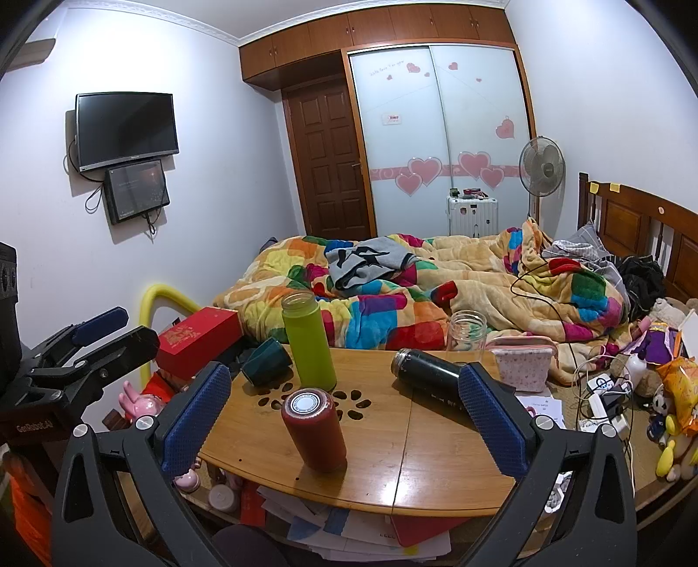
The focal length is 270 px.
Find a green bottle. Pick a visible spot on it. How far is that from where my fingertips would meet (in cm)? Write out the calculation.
Where the fingertips would meet: pixel (344, 364), depth ≈ 12.9 cm
Green bottle: pixel (301, 313), depth ≈ 39.7 cm
Ahead = object depth - fingertip depth = 39.7 - 12.9 = 26.8 cm
Right of the fingertips ≈ -6.2 cm
Down from the fingertips ≈ -0.1 cm
Total distance = √(ahead² + right² + down²) = √(26.8² + (-6.2)² + (-0.1)²) = 27.5 cm
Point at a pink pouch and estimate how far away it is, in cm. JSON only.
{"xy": [524, 359], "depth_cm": 52.1}
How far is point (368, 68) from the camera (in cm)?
172.8
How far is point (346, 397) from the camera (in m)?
0.445
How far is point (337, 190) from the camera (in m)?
2.876
